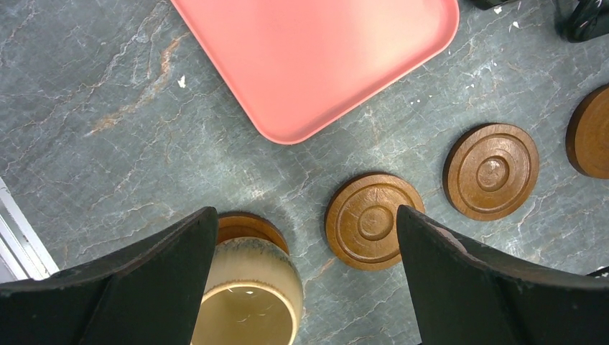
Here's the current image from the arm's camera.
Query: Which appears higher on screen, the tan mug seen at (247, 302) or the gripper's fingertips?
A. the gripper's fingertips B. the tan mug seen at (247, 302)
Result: A
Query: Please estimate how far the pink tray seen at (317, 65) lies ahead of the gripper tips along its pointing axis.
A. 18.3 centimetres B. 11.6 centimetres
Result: A
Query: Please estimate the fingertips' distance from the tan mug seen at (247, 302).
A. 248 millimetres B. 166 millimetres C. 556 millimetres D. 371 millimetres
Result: B
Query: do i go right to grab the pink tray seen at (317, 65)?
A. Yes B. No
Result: A
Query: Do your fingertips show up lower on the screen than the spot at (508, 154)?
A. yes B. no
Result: A
